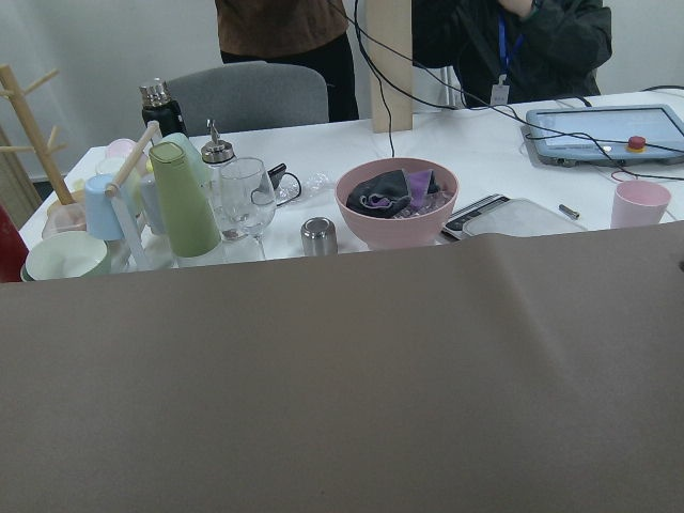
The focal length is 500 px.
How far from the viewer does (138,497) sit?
418 mm

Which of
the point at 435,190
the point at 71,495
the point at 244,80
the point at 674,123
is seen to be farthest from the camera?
the point at 244,80

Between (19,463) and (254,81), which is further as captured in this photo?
(254,81)

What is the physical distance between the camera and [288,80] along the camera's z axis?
1360 millimetres

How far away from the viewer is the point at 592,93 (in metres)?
1.418

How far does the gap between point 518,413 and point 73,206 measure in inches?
34.23

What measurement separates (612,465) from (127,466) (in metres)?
0.415

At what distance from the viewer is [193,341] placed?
0.602m

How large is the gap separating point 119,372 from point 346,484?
30.6 cm

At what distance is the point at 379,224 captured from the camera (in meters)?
0.797

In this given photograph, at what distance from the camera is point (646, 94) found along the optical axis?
137.1cm

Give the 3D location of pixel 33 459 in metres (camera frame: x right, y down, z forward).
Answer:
(-0.291, 0.188, 0.466)

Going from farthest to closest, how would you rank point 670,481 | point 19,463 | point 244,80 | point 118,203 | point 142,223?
point 244,80
point 142,223
point 118,203
point 19,463
point 670,481

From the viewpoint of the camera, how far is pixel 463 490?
0.393 meters

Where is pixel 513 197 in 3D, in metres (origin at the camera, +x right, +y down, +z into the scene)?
(0.341, -0.124, 0.992)

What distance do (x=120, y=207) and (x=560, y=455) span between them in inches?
25.84

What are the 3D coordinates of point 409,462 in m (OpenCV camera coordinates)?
(0.057, 0.172, 0.421)

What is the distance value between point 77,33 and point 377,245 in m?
2.155

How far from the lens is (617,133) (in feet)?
3.775

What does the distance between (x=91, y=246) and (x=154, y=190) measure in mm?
154

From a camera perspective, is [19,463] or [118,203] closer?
[19,463]

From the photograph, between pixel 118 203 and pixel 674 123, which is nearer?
pixel 118 203

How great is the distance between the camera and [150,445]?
467 mm
